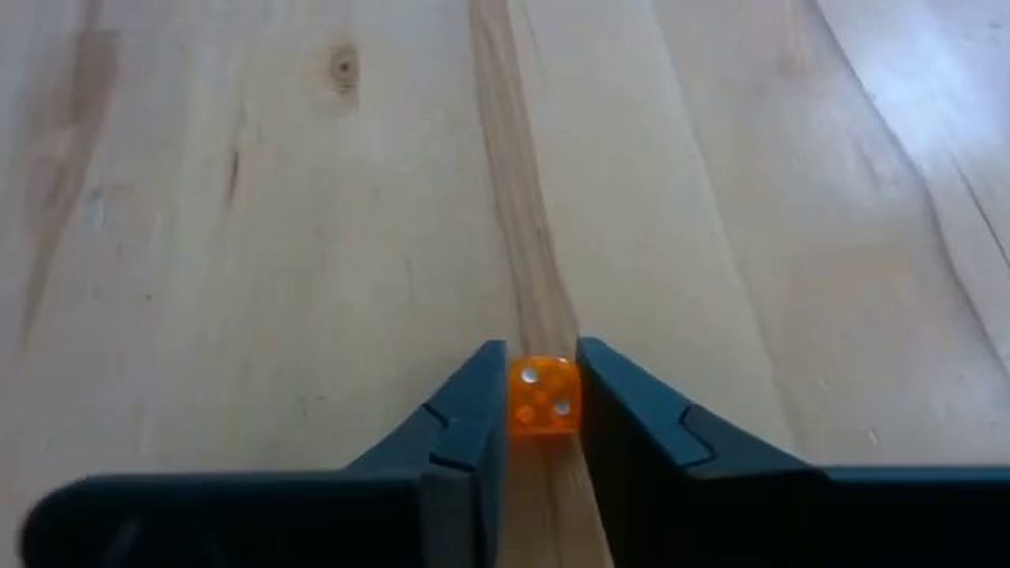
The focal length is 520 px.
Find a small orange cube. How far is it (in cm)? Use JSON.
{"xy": [545, 381], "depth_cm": 9.9}
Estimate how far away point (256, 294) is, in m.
0.12
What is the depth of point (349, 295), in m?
0.12
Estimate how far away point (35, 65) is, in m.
0.14
